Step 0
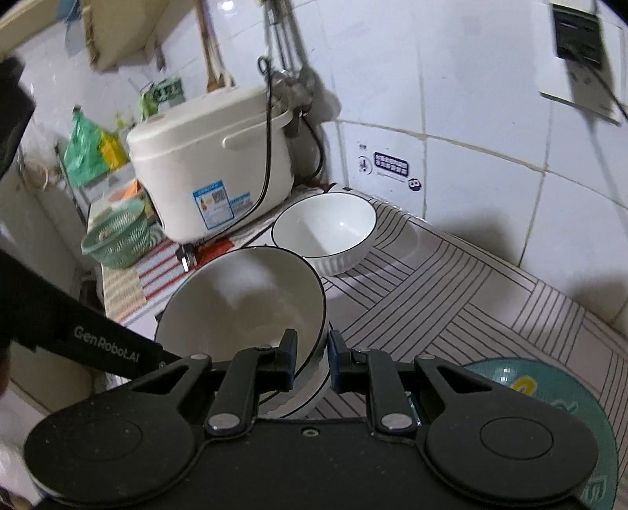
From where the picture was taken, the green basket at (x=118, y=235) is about 39 centimeters away.
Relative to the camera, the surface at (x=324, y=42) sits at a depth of 32 centimeters.
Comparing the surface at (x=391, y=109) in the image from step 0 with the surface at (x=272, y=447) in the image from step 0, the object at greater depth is the surface at (x=391, y=109) in the image from step 0.
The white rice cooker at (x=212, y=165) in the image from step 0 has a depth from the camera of 35 centimeters.
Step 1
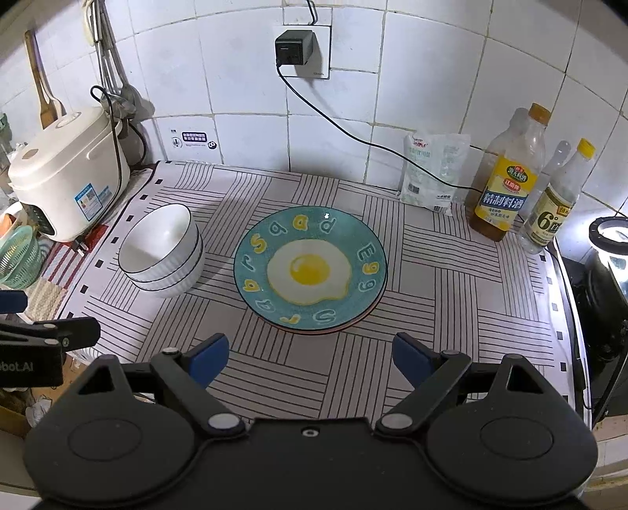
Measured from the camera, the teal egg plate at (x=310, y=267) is 39 centimeters away.
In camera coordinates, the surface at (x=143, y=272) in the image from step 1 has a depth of 30 centimeters.
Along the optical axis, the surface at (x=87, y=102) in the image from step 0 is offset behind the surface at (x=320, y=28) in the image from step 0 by 73 centimeters.
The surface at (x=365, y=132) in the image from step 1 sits 45 centimeters from the camera.
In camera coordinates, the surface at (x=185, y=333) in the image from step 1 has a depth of 36 centimeters.
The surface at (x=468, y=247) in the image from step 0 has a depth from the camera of 32 centimeters.
